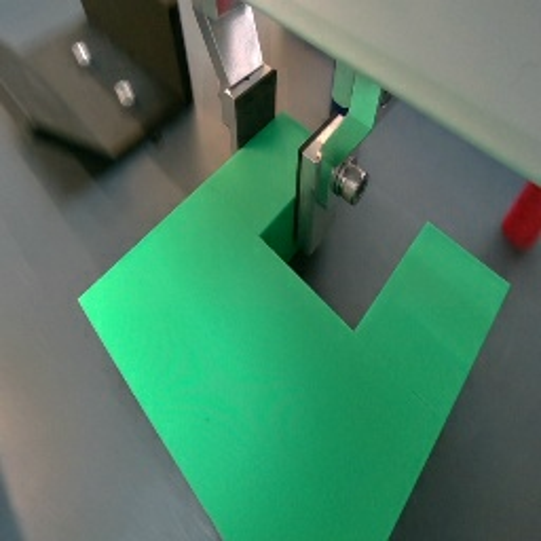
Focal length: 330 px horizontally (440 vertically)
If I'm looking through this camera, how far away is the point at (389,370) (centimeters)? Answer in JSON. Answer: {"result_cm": 9.4}
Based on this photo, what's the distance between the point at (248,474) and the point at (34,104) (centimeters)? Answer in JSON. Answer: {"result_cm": 16.6}
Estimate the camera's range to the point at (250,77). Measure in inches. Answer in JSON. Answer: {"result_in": 5.0}
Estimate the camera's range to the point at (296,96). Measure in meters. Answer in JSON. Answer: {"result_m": 0.206}
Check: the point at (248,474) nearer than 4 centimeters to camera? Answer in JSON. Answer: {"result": false}
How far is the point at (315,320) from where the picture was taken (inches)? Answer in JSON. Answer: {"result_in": 4.0}
